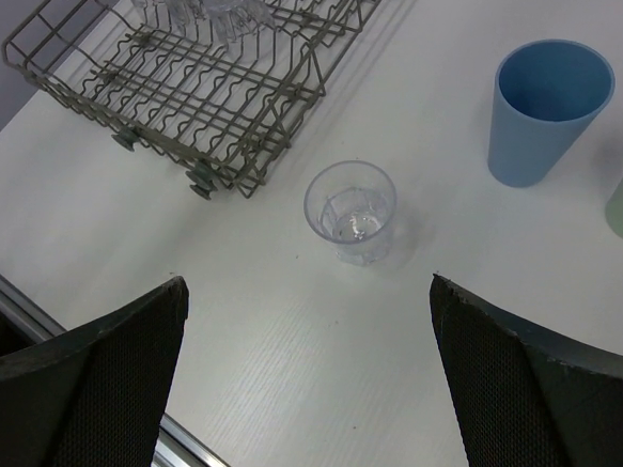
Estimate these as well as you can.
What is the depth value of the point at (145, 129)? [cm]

45.3 cm

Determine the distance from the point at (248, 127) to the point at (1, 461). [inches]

19.9 in

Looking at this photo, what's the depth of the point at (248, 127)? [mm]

537 mm

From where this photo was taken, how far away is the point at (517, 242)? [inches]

16.2 in

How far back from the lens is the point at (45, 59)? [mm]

668 mm

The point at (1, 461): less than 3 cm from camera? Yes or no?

no

